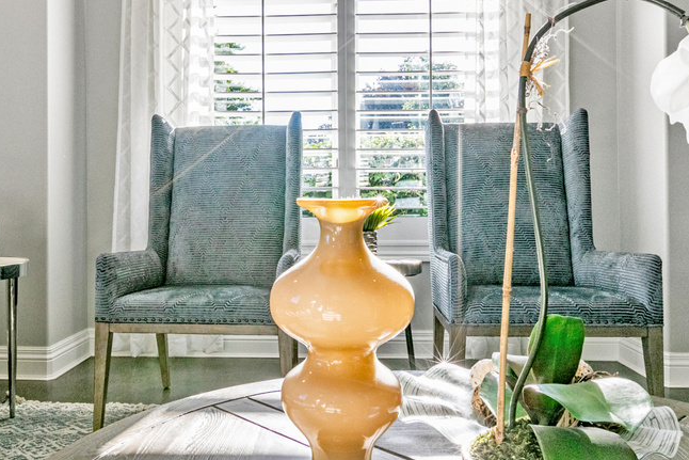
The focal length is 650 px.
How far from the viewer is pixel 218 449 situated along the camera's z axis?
898mm

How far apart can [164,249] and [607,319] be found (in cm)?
167

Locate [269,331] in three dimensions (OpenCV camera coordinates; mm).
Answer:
(-258, 342, 2185)

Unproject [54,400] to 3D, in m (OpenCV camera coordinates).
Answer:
(-1.18, 0.70, 2.57)

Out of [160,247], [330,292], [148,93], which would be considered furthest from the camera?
[148,93]

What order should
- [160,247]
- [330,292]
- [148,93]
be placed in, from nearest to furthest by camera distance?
[330,292]
[160,247]
[148,93]

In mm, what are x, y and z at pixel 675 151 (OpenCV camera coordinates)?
(1460, -353, 2980)

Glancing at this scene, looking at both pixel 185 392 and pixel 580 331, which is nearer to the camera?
pixel 580 331

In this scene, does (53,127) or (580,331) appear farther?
(53,127)

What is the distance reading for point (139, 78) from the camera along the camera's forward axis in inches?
129

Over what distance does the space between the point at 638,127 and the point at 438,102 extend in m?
0.97

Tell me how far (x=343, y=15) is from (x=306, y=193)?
99 cm

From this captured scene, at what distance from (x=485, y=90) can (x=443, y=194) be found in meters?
0.99

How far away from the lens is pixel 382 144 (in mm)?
3512

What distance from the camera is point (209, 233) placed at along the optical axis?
8.65 feet

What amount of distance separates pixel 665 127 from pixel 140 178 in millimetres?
2507

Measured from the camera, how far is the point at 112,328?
7.01 ft

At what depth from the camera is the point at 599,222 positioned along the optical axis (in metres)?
3.49

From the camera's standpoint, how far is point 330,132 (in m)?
3.53

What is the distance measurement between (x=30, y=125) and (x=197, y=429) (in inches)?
96.9

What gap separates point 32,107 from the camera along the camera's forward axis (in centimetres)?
293

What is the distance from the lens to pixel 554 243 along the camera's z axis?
2.68 m

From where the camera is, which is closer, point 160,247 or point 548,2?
point 160,247
